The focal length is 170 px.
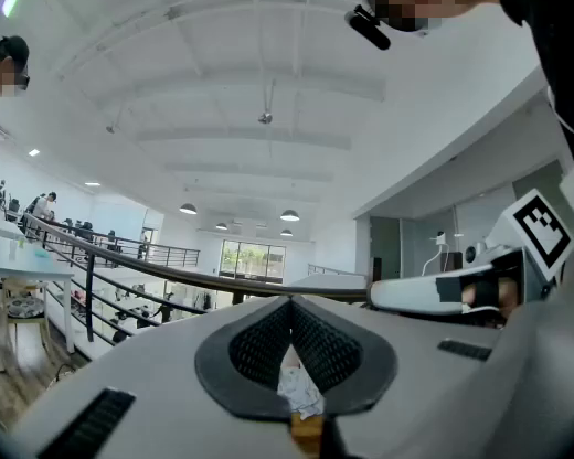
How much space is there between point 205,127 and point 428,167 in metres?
3.872

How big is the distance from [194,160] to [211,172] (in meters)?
0.596

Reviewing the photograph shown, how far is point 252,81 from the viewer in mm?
1796

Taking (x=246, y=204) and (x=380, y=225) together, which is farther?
(x=246, y=204)

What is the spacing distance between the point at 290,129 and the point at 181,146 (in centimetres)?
285.8

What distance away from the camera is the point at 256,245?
710.1 centimetres

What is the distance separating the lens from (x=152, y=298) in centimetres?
91.7

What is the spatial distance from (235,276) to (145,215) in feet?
13.878

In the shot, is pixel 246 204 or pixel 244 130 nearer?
pixel 244 130

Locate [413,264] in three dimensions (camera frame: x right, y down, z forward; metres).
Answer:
(3.006, 0.876, 3.384)

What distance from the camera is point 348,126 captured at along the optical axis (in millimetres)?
2629

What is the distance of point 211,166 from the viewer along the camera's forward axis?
437.5cm

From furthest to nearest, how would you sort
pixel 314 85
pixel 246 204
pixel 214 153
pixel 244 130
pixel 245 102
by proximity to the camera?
pixel 246 204 → pixel 214 153 → pixel 244 130 → pixel 245 102 → pixel 314 85

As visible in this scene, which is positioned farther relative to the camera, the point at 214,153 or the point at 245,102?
the point at 214,153

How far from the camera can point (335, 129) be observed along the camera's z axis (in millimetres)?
2779

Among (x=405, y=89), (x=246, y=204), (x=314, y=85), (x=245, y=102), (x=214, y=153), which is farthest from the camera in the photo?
(x=246, y=204)

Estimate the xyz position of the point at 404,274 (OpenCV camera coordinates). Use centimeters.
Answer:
(271.9, 108.0, 334.7)

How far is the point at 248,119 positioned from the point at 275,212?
4.181 m

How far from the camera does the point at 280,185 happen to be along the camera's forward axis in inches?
199.25

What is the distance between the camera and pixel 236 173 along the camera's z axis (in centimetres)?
451.8

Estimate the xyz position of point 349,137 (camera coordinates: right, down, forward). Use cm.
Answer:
(125.5, -184.3, 292.4)

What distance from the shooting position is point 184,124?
280.4 cm

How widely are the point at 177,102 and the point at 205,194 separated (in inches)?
152.30
